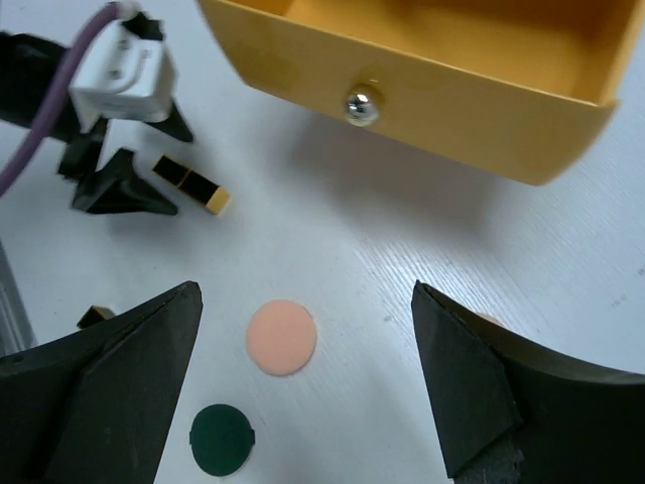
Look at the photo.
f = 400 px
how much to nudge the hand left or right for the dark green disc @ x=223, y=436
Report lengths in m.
Left 0.073 metres.
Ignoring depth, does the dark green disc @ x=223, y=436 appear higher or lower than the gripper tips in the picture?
Lower.
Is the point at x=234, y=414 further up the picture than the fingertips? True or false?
False.
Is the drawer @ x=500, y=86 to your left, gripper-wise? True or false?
False.
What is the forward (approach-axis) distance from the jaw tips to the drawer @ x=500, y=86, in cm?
~8.6 centimetres.
